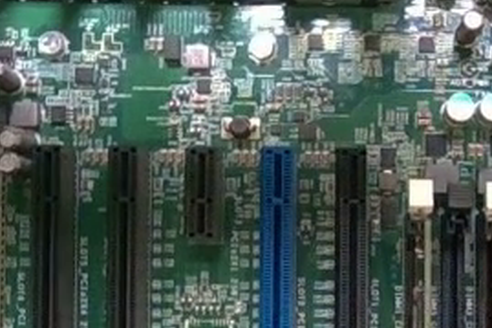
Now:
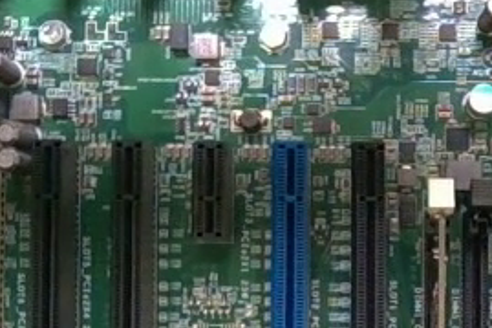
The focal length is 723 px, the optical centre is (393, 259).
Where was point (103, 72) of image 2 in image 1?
[99, 81]
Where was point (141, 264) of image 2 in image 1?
[136, 263]
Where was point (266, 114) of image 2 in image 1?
[254, 121]
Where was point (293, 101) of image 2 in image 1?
[280, 109]
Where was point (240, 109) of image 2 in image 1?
[230, 116]
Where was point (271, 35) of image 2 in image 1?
[259, 46]
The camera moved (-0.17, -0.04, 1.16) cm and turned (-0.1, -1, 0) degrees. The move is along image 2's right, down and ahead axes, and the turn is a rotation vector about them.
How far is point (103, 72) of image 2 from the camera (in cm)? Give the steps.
Same point in image 1: (99, 81)
Lens distortion: small
Corrected for the turn = (99, 81) rotated by (0.1, 1, 0) degrees = (113, 81)
Shift in x = 113 − 103 = 10 px
Pixels from centre = 113 − 393 = -280 px
Depth = (focal length × move right − pixels from centre × move ahead) / shift = (723 × (-0.17) − (-280) × 1.16) / 10 = (-122.91 − (-324.8)) / 10 = 201.89 / 10 = 20.2 cm
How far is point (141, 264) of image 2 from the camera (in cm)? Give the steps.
Same point in image 1: (136, 263)
Lens distortion: small
Corrected for the turn = (136, 263) rotated by (0.1, 1, 0) degrees = (150, 262)
Shift in x = 150 − 141 = 9 px, too small to triangulate
Depth ≈ 19.2 cm
